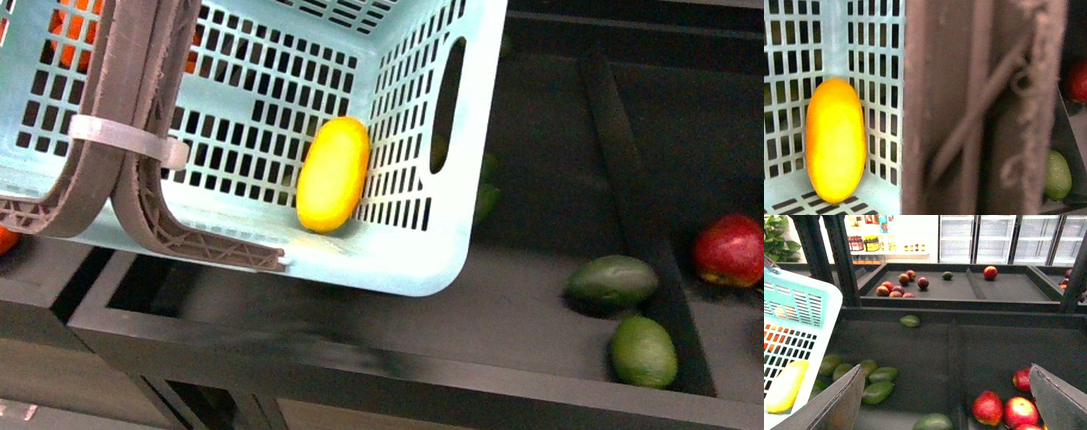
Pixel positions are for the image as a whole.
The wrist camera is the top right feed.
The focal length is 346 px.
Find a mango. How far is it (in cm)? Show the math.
Location: (835, 140)
Edges: (831, 78), (839, 202)
Size in pixels = √((839 − 831)² + (202 − 78)²) = 124 px
Real size ≈ 11.2 cm
Distance from the camera = focal length × real size / size in pixels = 346 × 11.2 / 124 = 31.3 cm
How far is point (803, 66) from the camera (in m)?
0.315
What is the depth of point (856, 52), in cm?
30.8
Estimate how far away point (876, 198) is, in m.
0.322
